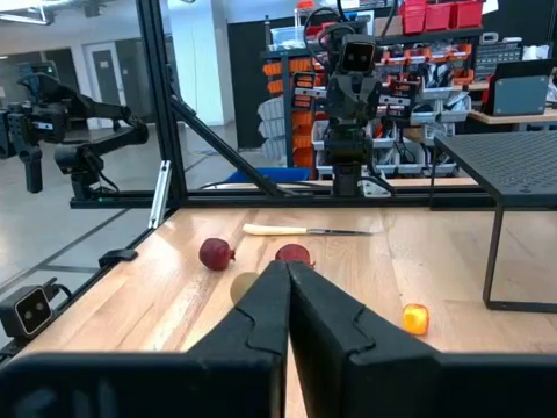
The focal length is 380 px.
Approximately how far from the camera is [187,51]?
4975 mm

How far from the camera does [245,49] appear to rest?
4.18m

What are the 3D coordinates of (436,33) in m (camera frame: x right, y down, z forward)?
(0.822, -0.919, 2.016)

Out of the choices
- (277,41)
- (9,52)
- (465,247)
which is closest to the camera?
(465,247)

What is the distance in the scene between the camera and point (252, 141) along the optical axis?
15.064 ft

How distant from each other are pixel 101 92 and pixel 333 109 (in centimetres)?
475.9

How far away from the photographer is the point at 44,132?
0.64 m

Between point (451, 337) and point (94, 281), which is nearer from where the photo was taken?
point (451, 337)

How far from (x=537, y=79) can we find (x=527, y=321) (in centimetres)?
207.1

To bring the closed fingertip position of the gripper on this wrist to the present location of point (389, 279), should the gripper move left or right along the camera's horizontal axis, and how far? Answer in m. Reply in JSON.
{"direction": "right", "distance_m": 0.143}

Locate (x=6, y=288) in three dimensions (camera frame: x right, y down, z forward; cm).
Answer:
(-164.0, 47.9, 209.9)

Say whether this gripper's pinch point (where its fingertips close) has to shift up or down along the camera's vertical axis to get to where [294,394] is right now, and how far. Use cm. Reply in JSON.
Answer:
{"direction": "down", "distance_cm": 14.6}

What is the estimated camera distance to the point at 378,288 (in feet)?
1.59

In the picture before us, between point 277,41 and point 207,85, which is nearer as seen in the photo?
point 277,41

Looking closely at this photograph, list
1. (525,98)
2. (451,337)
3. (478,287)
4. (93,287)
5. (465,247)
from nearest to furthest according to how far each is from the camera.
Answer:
(451,337), (478,287), (93,287), (465,247), (525,98)

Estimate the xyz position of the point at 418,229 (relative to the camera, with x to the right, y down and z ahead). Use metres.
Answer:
(0.230, 0.034, 0.641)

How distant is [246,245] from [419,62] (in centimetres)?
191.1

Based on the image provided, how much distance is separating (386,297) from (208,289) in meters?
0.23

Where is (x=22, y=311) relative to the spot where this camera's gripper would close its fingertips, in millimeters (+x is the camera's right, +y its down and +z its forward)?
(-295, 99, 292)

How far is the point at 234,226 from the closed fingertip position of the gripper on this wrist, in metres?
0.59

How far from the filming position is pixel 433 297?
46.0cm

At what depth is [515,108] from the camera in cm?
205.8

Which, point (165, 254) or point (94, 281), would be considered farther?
point (165, 254)

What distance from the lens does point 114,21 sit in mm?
4330

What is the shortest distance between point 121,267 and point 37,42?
4996 mm

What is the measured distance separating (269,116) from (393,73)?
0.95 meters

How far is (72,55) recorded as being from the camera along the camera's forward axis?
14.341 feet
